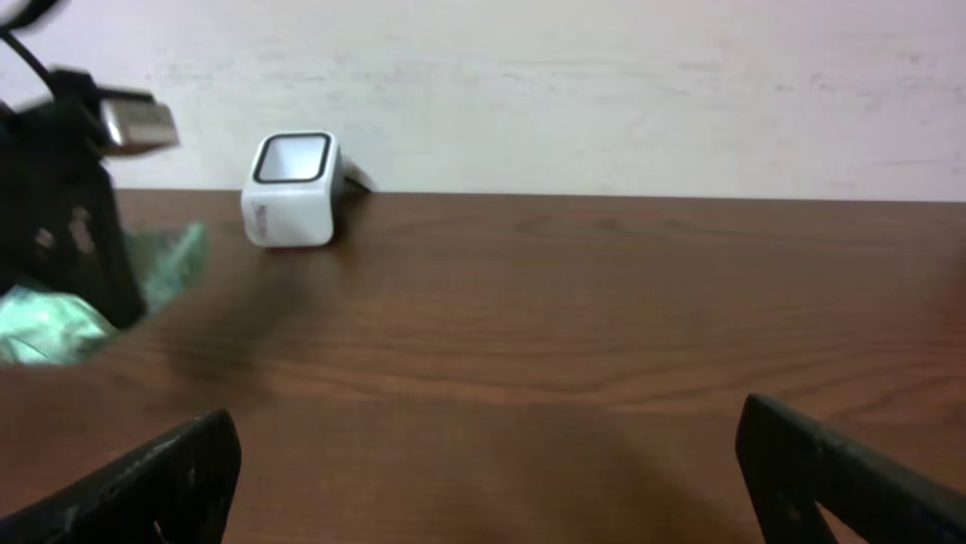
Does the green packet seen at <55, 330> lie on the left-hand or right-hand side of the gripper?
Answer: left
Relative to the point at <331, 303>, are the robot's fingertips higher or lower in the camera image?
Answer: Lower.
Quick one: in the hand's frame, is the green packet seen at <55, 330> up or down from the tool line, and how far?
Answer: Down by 4.8 cm.
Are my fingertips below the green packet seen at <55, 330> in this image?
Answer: Yes.
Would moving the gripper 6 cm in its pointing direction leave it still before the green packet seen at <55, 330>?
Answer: Yes.
